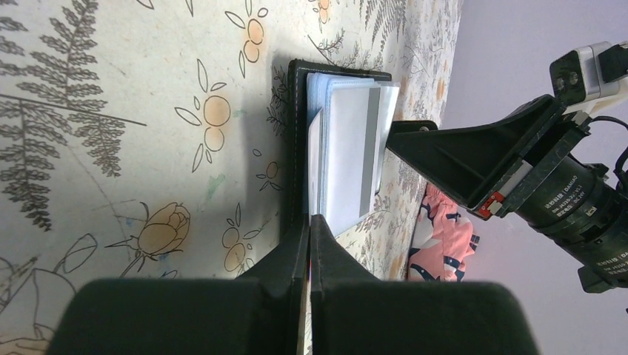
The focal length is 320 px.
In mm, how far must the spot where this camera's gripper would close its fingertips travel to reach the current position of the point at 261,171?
33

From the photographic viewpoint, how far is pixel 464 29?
0.65 meters

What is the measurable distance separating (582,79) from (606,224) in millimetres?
108

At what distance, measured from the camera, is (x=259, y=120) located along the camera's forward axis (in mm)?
134

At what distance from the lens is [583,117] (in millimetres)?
208

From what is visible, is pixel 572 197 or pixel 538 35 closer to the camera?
pixel 572 197

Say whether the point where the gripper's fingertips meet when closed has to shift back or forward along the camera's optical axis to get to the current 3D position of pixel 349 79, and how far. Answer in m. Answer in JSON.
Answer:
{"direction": "forward", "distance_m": 0.025}

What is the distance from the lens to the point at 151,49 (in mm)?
88

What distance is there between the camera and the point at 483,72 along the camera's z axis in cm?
63.4

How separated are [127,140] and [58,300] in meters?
0.04

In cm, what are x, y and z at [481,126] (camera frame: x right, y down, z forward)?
(12.8, -4.2, 24.4)

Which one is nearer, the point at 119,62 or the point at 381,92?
the point at 119,62

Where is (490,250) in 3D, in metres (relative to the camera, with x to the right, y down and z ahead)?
(0.346, 0.138, 0.625)

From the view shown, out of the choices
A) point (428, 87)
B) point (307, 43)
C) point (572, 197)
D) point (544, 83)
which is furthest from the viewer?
point (544, 83)

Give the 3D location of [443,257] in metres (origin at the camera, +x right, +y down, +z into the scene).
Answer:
(0.195, 0.117, 0.481)

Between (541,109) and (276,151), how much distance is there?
20.3 centimetres

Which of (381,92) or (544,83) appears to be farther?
(544,83)

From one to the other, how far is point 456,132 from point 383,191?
9.6cm

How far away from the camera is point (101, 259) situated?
0.09 meters

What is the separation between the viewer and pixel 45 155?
0.231ft

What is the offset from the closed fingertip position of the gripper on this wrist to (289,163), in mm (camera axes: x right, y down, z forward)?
(-11, -28, 9)

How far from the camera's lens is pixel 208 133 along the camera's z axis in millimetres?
111

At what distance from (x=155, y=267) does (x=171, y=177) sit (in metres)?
0.03

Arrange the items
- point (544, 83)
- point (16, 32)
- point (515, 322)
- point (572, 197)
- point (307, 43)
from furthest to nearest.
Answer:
point (544, 83) > point (572, 197) > point (307, 43) > point (16, 32) > point (515, 322)

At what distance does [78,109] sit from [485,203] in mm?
240

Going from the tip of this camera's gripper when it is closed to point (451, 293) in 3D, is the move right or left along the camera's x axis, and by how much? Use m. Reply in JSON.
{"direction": "right", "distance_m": 0.016}

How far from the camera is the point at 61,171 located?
0.241 feet
